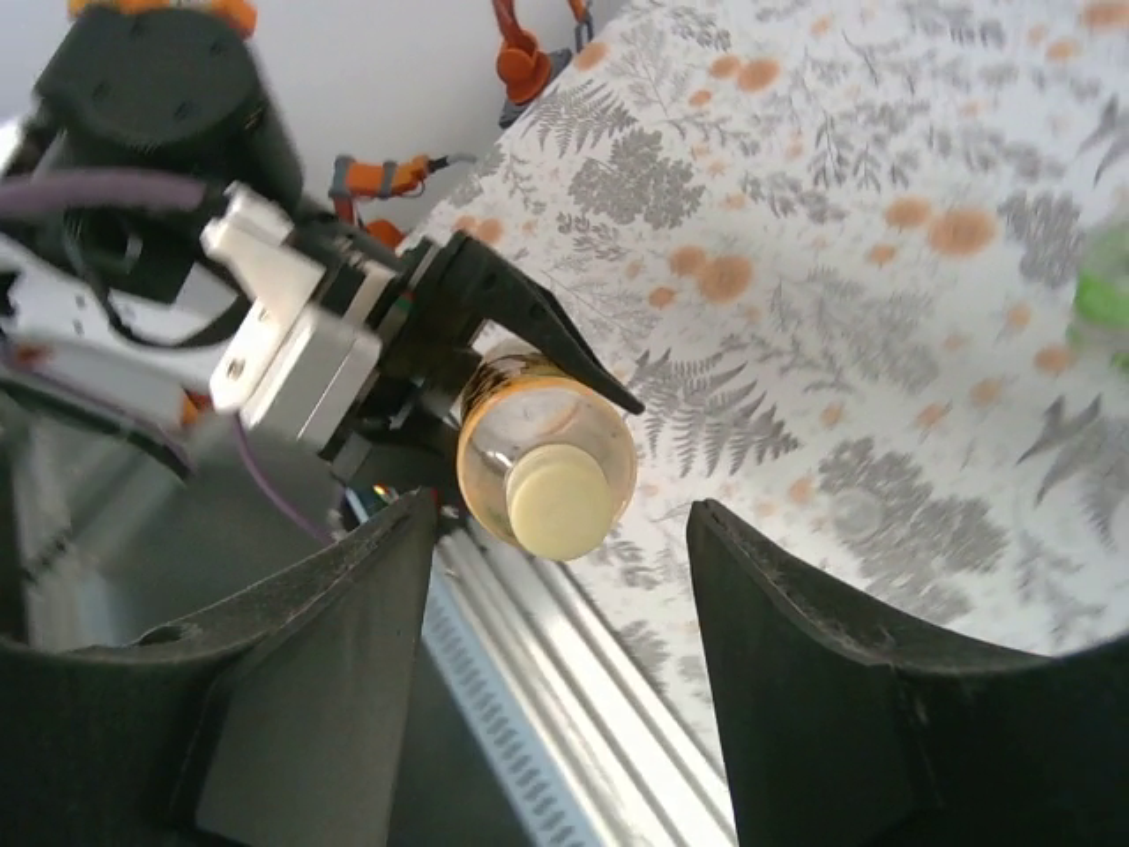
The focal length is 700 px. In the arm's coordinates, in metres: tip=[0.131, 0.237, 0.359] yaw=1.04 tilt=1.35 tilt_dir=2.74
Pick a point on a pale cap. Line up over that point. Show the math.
Pale cap: at (554, 496)
Spot straight below the gripper: (837, 672)
Offset right in the image: about -0.021 m
Offset up in the image: about 0.018 m
Image right, in the arm's axes = (cos(yaw), sin(yaw)) = (cos(1.04), sin(1.04)) = (0.506, 0.862)
Image up, in the arm's axes = (-sin(yaw), cos(yaw)) = (-0.862, 0.506)
Move = offset right * image right + offset up * image up = -0.021 * (0.506, 0.862) + 0.018 * (-0.862, 0.506) = (-0.026, -0.009) m
Target = tip + move = (0.131, 0.237) + (-0.026, -0.009) = (0.105, 0.228) m
Length of the move = sqrt((-0.026)^2 + (-0.009)^2) = 0.028 m
Lined up to begin with (within 0.02 m)? 0.028 >= 0.02, so no
